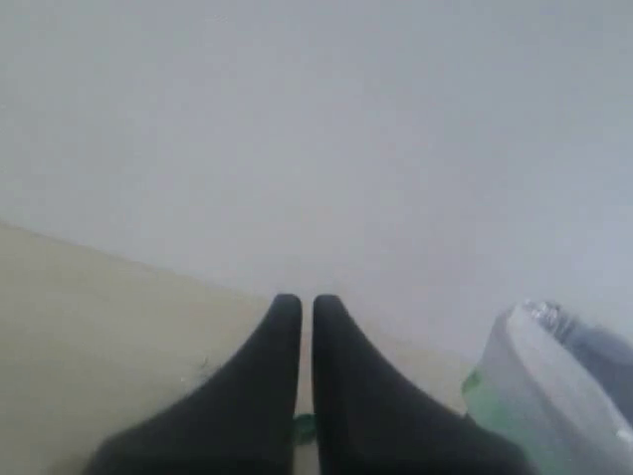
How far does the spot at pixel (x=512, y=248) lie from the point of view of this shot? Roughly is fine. about 0.61 m
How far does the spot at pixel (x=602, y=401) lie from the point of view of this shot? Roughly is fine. about 0.35 m
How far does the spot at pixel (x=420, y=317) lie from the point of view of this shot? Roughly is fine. about 0.69 m
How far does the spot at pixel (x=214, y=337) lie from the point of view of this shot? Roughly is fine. about 0.60 m
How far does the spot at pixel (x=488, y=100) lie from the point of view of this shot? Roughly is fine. about 0.52 m
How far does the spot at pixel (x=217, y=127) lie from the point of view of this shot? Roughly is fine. about 0.56 m
